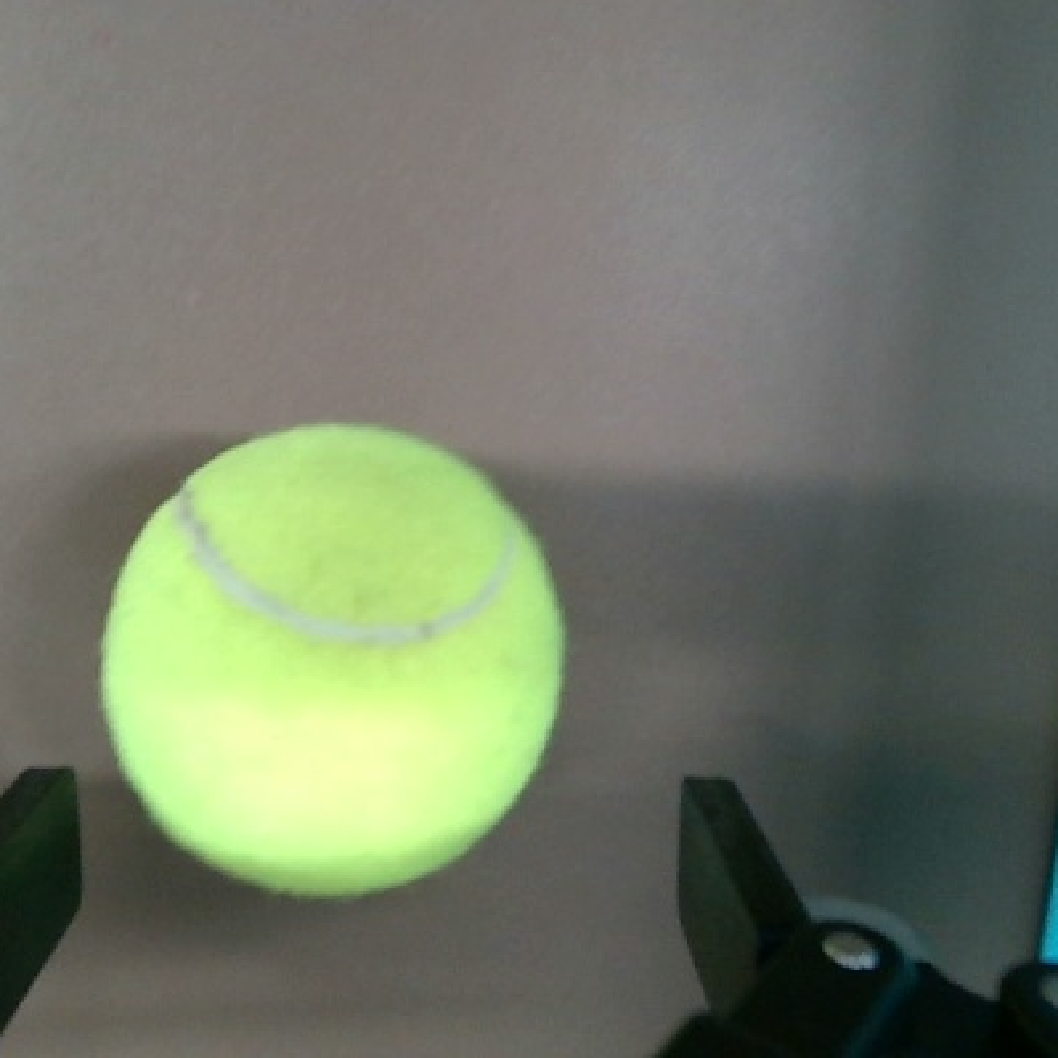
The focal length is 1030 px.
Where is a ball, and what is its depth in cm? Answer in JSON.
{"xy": [332, 658], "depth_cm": 13.5}
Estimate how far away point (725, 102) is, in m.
0.193
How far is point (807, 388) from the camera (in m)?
0.200
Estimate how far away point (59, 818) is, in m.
0.143
